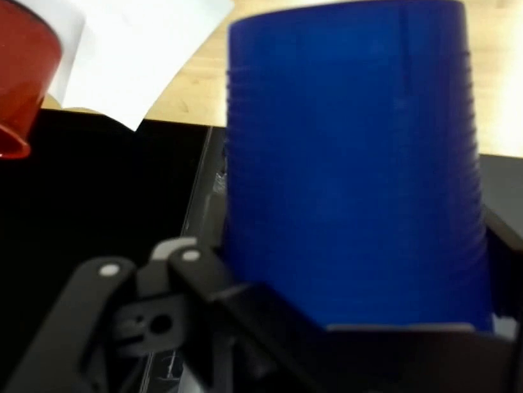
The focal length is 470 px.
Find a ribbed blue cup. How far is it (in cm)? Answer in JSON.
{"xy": [355, 230], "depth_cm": 10.7}
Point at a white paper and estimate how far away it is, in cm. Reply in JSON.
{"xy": [151, 6], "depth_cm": 27.0}
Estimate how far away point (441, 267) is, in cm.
11.0
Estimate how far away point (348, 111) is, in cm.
10.4
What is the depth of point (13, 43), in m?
0.289
